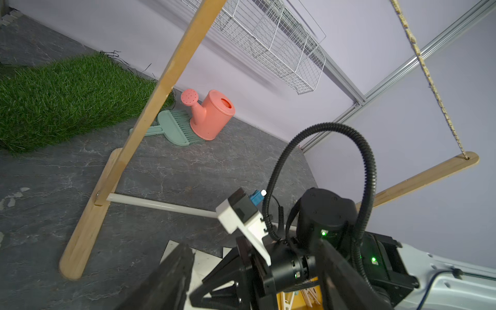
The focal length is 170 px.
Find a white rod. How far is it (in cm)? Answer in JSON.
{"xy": [119, 198], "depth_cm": 31.8}
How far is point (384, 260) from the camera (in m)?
0.20
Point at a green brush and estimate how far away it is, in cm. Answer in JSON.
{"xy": [173, 121], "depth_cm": 51.2}
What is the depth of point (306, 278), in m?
0.22
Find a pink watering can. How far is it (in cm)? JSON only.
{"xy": [212, 114], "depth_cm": 50.4}
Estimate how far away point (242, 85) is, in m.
0.71
